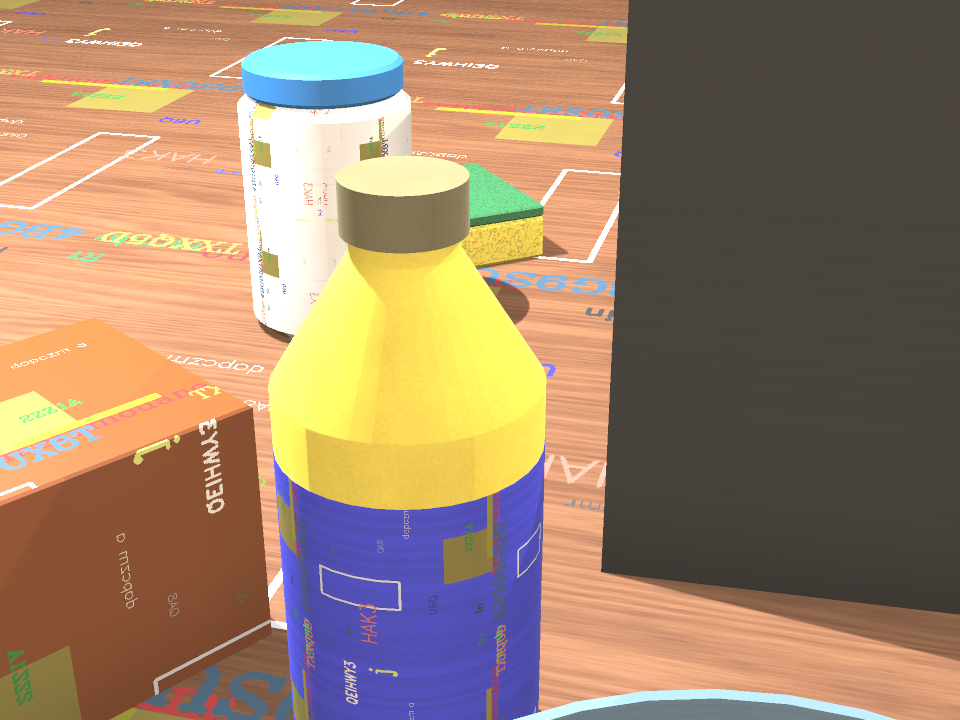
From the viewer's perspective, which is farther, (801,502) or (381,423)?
(801,502)

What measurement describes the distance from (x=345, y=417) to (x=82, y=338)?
0.534ft

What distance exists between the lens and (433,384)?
0.936ft

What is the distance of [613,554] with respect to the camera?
436mm

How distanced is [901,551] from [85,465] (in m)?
0.250

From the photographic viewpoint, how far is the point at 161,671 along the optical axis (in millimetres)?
381

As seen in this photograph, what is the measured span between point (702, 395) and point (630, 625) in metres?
0.077

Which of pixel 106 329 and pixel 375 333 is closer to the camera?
pixel 375 333

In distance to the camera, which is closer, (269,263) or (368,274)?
(368,274)

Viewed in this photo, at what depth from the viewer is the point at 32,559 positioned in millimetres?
338

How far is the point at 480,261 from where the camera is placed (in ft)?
2.266

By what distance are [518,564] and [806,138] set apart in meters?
0.148

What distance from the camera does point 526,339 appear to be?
61.0 cm

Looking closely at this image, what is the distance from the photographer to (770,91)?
36.1 cm

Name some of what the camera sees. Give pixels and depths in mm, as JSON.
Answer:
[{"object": "bottle", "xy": [409, 468], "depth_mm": 286}]

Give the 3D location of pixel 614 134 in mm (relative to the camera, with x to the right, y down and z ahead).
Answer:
(96, -161, 927)

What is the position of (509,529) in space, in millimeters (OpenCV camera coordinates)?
(7, 40, 305)

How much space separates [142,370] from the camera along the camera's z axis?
1.293 feet
